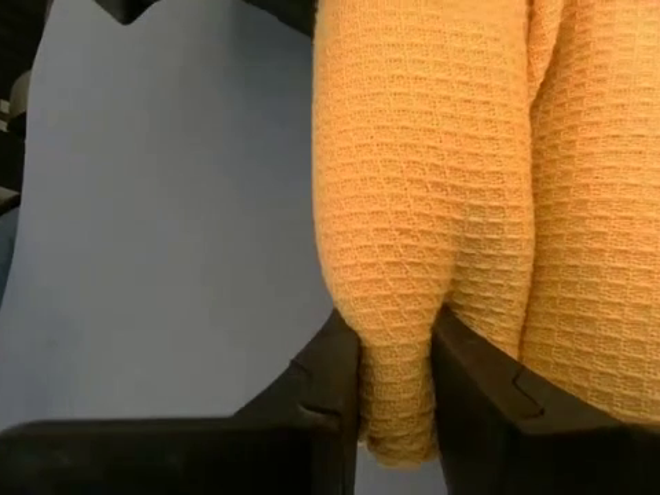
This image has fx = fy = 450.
Depth estimate for the spot at (439, 194), please. Answer in mm.
=> roughly 87 mm
Tell me which of the spot at (321, 344) and the spot at (330, 403) sits nearer to the lens.
=> the spot at (330, 403)
How far is the spot at (546, 135) from me, looking through this camera? Answer in mm.
=> roughly 100 mm
Could you work out the distance between the spot at (330, 403) and the spot at (439, 194)? Answer in mm.
=> roughly 46 mm
checking depth order, the spot at (593, 69) or the spot at (513, 396) nearer the camera?
=> the spot at (513, 396)
please estimate depth for the spot at (513, 237)
Answer in mm.
=> roughly 89 mm
Based on this photo, what's the distance between the spot at (321, 344) and the spot at (513, 237)? Answer in mm.
=> roughly 45 mm
